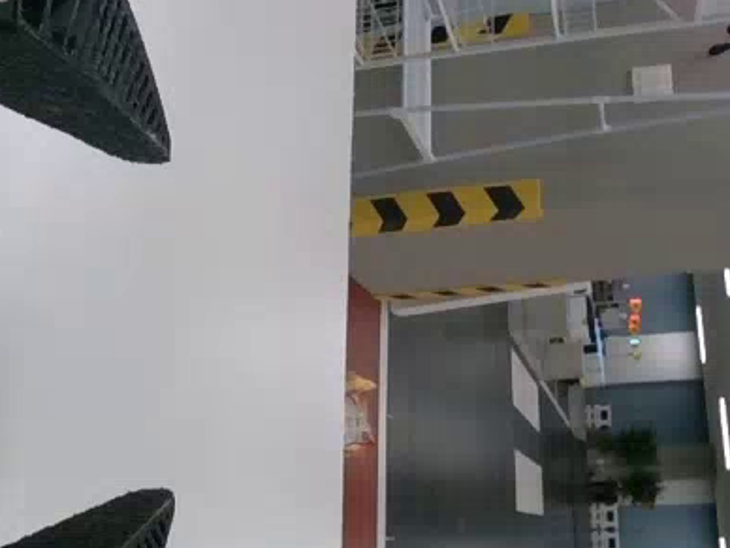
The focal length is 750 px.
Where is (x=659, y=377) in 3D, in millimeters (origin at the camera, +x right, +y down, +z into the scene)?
(4291, 1508, 10335)

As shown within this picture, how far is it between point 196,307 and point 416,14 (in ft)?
6.782

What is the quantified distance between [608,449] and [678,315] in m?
2.228

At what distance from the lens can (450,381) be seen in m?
4.406

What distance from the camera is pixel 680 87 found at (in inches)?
87.06

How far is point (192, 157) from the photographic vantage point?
0.406m

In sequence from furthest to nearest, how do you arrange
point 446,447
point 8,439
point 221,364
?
point 446,447 → point 221,364 → point 8,439

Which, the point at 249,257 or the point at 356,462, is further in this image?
the point at 356,462

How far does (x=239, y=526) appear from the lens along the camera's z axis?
1.338 ft

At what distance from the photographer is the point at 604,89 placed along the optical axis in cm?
230.5

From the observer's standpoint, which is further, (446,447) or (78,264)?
(446,447)

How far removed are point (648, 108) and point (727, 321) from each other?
835.4 cm

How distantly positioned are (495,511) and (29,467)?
5457 millimetres

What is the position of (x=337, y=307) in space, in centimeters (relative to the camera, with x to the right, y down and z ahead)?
(-1.9, 2.6, 57.0)

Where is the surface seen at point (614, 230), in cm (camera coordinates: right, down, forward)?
(83.0, -14.5, 240.5)

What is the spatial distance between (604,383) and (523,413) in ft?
13.170

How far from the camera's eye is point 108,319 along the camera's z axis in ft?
1.079

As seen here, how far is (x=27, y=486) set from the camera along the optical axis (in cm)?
27.6

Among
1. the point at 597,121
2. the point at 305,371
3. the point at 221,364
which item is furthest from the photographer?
the point at 597,121

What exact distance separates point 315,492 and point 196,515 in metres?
0.136

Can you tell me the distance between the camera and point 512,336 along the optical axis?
22.699 feet

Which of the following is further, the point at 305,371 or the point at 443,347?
the point at 443,347

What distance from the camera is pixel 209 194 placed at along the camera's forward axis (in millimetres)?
418
